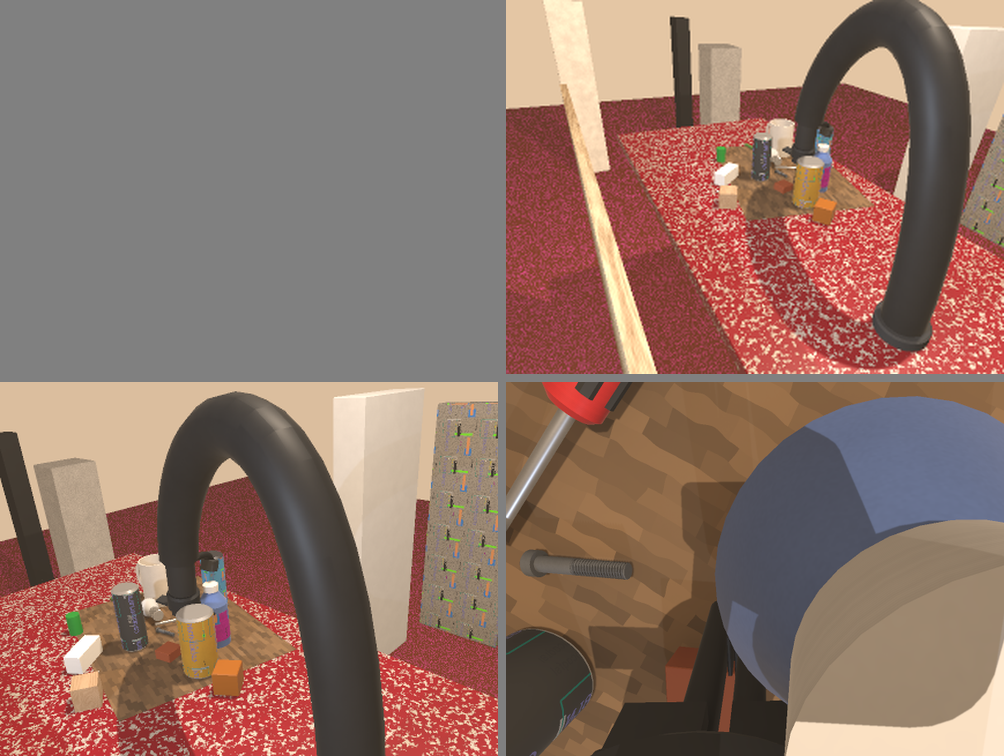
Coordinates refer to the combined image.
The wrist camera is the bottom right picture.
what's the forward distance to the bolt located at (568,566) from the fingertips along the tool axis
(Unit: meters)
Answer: 0.016 m
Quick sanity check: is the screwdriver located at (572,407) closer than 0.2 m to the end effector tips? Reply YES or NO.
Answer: YES
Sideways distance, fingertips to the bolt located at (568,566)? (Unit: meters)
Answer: left 0.075 m
